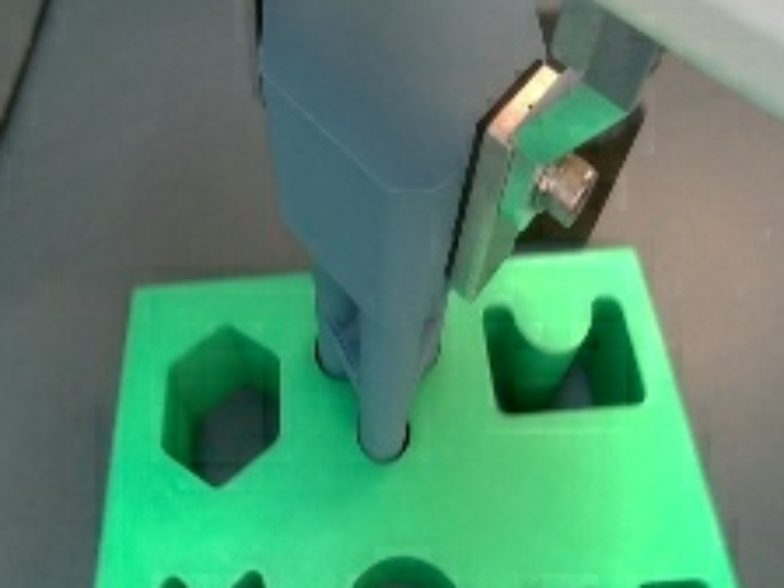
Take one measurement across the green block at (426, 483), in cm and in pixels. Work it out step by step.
Physical span ≈ 22.9 cm
Opposite edges: (110, 483), (705, 483)
Span in pixels = 705 − 110 = 595 px
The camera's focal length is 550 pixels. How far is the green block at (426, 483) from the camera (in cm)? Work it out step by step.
Distance = focal length × physical span ÷ span in pixels = 550 × 22.9 ÷ 595 = 21.2 cm
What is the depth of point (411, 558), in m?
0.20
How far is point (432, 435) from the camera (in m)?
0.22
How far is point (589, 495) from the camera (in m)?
0.20
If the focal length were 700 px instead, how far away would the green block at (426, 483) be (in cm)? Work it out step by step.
Distance = focal length × physical span ÷ span in pixels = 700 × 22.9 ÷ 595 = 26.9 cm
